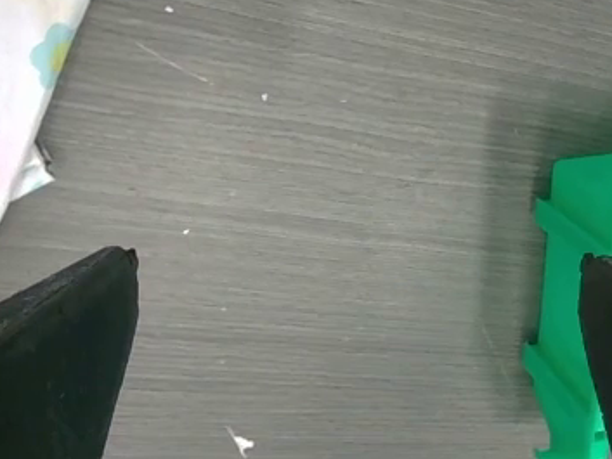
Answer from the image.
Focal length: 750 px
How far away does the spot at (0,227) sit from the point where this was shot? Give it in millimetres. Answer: About 338 millimetres
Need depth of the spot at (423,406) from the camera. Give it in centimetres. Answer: About 42.8 centimetres
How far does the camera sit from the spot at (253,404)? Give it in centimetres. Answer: About 40.3 centimetres
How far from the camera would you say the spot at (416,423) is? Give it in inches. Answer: About 17.0 inches
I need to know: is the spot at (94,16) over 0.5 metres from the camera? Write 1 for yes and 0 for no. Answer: 0
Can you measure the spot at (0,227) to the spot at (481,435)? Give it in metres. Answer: About 0.287 metres
